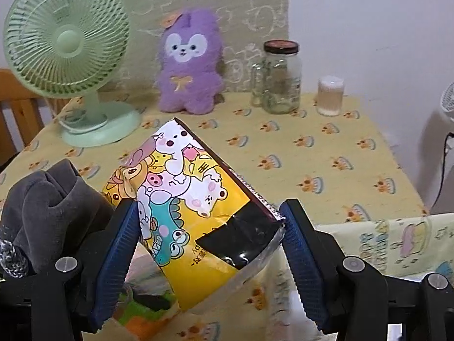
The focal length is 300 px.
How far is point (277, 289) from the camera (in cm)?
17.7
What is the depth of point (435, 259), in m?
0.217
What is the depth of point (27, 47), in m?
0.393
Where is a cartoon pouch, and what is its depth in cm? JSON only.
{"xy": [210, 231], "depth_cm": 10.1}
